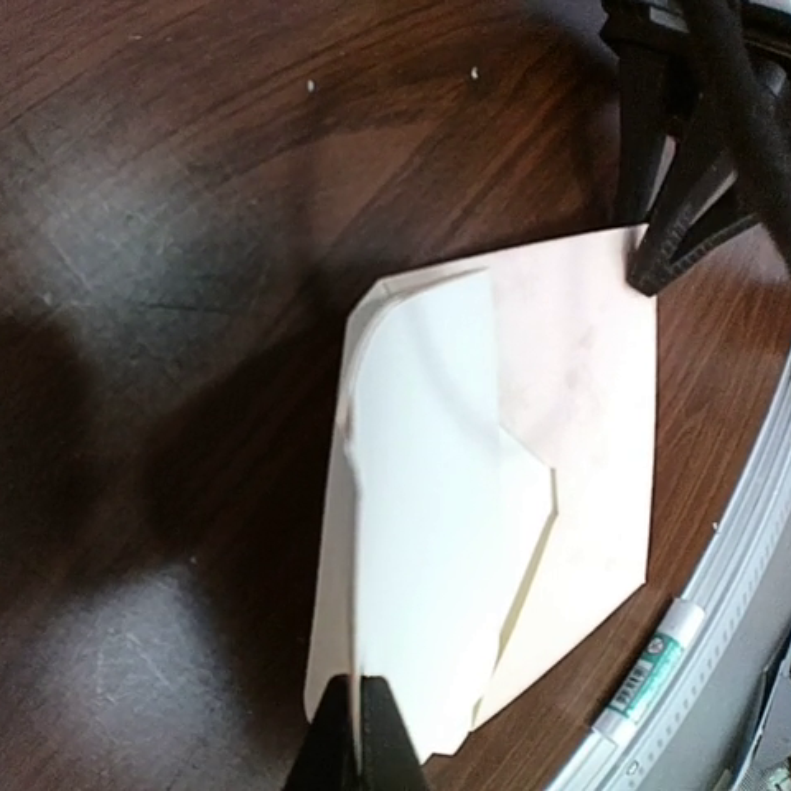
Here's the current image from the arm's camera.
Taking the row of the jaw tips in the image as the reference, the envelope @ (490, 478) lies above it.
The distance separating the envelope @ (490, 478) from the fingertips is 7.5 cm.
